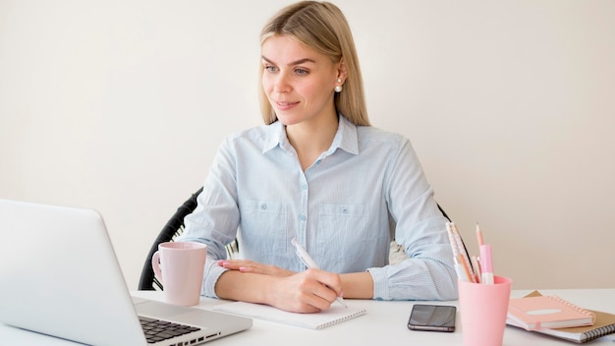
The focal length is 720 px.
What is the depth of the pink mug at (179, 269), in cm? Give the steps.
Opposite edges: (180, 242), (180, 305)
Physical span parallel to the image plane ≈ 11.4 cm
Span in pixels = 305 − 242 = 63 px
Distance from the camera = focal length × physical span ÷ span in pixels = 720 × 11.4 ÷ 63 = 130.3 cm
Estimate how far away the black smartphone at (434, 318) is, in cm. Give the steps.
Opposite edges: (409, 317), (456, 319)
Physical span parallel to the image plane ≈ 7.6 cm
Span in pixels = √((456 − 409)² + (319 − 317)²) = 47 px
Distance from the camera = focal length × physical span ÷ span in pixels = 720 × 7.6 ÷ 47 = 116.4 cm
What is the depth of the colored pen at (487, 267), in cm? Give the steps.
Opposite edges: (484, 244), (488, 284)
Physical span parallel to the image plane ≈ 5.5 cm
Span in pixels = √((488 − 484)² + (284 − 244)²) = 40 px
Distance from the camera = focal length × physical span ÷ span in pixels = 720 × 5.5 ÷ 40 = 99.0 cm
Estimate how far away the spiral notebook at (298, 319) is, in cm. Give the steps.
Opposite edges: (212, 309), (366, 310)
Physical span parallel to the image plane ≈ 26.2 cm
Span in pixels = √((366 − 212)² + (310 − 309)²) = 154 px
Distance from the camera = focal length × physical span ÷ span in pixels = 720 × 26.2 ÷ 154 = 122.5 cm
